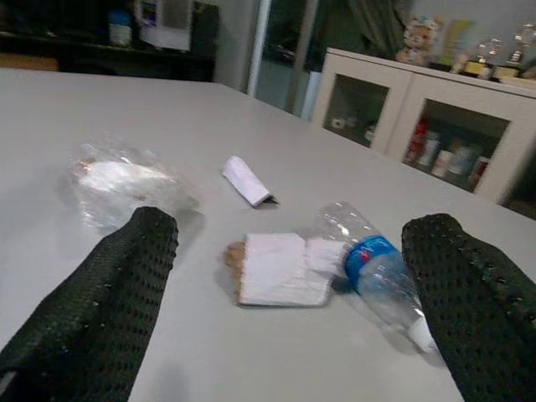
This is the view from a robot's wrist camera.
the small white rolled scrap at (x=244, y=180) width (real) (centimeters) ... 3.1
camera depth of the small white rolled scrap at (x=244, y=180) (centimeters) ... 42.5
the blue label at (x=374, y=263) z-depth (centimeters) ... 26.1
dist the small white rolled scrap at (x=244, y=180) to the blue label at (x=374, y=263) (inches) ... 8.3
